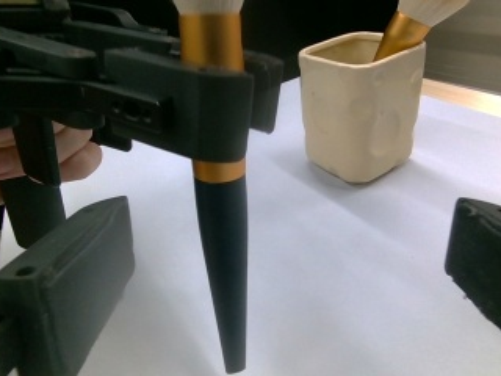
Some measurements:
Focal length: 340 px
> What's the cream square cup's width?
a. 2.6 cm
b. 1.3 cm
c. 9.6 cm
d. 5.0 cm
c. 9.6 cm
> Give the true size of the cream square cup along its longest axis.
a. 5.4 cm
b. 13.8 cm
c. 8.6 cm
b. 13.8 cm
